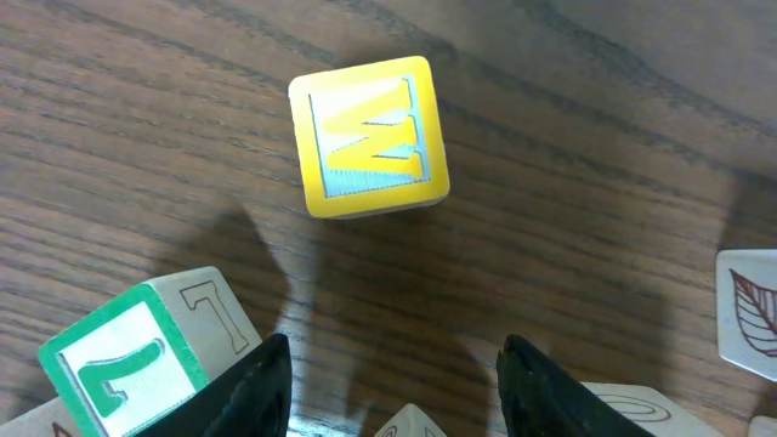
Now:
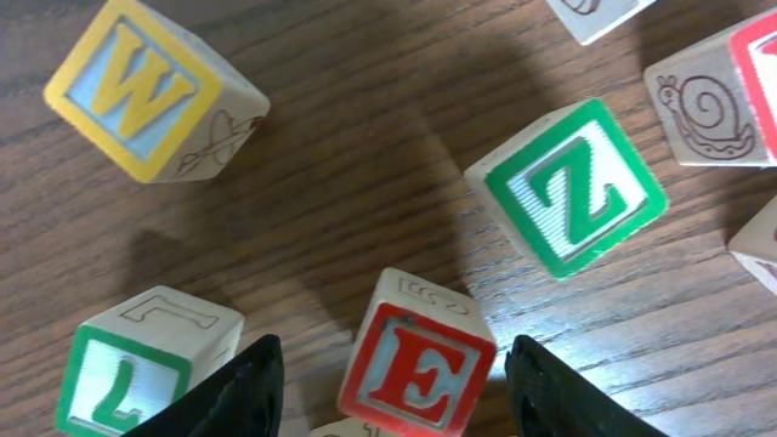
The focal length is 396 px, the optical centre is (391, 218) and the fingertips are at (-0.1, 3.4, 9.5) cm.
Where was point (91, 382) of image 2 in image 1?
[108, 339]
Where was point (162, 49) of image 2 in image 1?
[420, 125]
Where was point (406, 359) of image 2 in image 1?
out of view
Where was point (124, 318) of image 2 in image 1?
[181, 297]
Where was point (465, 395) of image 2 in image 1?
out of view
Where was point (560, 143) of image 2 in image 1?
out of view
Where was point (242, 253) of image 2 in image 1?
[312, 298]
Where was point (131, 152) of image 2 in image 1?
[322, 181]
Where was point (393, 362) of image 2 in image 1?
out of view
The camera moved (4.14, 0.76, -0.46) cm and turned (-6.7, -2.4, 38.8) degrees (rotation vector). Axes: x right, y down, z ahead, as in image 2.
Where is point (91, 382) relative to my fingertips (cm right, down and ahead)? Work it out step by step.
Same point in image 1: (108, 339)
Lens distortion: small
With the camera's turn undone = (108, 339) rotated by (6.7, 2.4, -38.8) degrees = (257, 424)
Parallax in x = 257 - 91 = 166 px
Pixels from centre = 257 - 391 = -134 px
Depth = (focal length * move right - pixels from centre * move ahead) / parallax = (396 * 4.14 - (-134) * (-0.46)) / 166 = (1639.44 - 61.64) / 166 = 1577.8 / 166 = 9.5 cm
Right of the camera = (x - centre x) * depth / focal length = (91 - 391) * 9.5 / 396 = -7.2 cm
Down from the camera = (y - centre y) * depth / focal length = (382 - 218) * 9.5 / 396 = 3.9 cm
Offset = (right, down, depth) - fingertips = (-7.2, 3.9, 9.5) - (-0.1, 3.4, 9.5) = (-7.1, 0.5, 0.0) cm
If I closed now, would that point be between the fingertips? no
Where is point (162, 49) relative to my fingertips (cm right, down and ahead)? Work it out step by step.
Same point in image 1: (420, 125)
Lens distortion: small
With the camera's turn undone = (420, 125) rotated by (6.7, 2.4, -38.8) degrees = (354, 75)
Parallax in x = 354 - 162 = 192 px
Pixels from centre = 354 - 391 = -37 px
Depth = (focal length * move right - pixels from centre * move ahead) / parallax = (396 * 4.14 - (-37) * (-0.46)) / 192 = (1639.44 - 17.02) / 192 = 1622.42 / 192 = 8.5 cm
Right of the camera ~ -5.0 cm
Down from the camera ~ -3.7 cm
Offset = (right, down, depth) - fingertips = (-5.0, -3.7, 8.5) - (-0.1, 3.4, 9.5) = (-4.9, -7.1, -1.0) cm
If I closed now, would that point be between the fingertips? no
